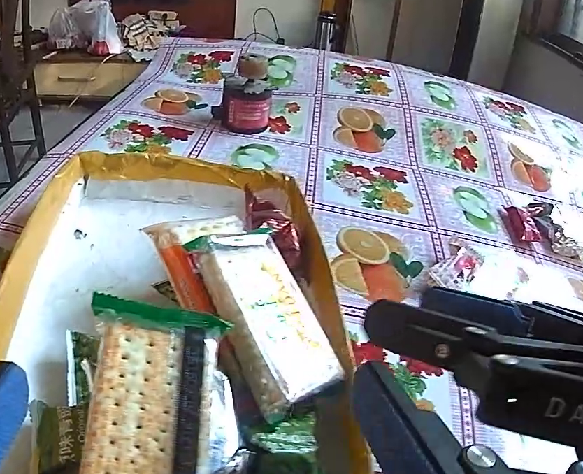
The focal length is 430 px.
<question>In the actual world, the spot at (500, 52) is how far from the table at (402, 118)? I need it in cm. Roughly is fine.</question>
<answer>It's about 187 cm.</answer>
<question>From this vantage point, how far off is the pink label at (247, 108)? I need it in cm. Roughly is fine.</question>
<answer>About 47 cm.</answer>
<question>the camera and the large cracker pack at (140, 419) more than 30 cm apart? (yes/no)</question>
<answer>No.</answer>
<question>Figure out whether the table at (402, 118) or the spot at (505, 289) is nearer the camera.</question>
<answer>Should be the spot at (505, 289).</answer>
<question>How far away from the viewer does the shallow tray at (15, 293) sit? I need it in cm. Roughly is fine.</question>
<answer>The camera is 20 cm from the shallow tray at (15, 293).</answer>
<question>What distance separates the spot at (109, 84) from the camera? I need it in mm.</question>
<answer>2036 mm or so.</answer>
